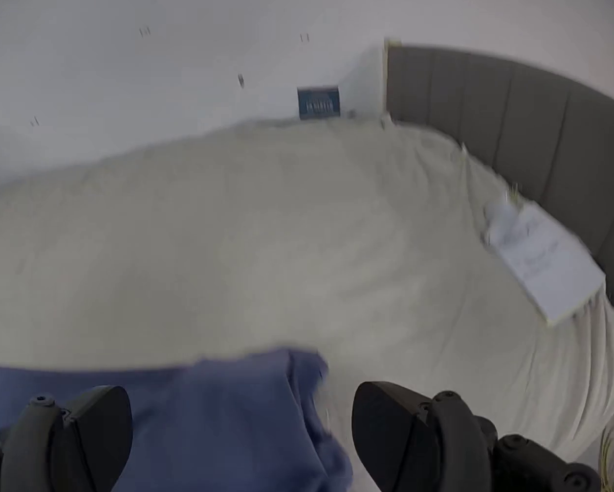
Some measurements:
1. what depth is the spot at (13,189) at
About 76.5 centimeters from the camera.
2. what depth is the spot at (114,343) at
About 27.4 centimeters from the camera.
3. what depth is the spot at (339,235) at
About 43.8 centimeters from the camera.
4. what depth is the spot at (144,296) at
About 33.4 centimeters from the camera.
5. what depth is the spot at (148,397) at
About 22.2 centimeters from the camera.
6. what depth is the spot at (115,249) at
About 40.9 centimeters from the camera.
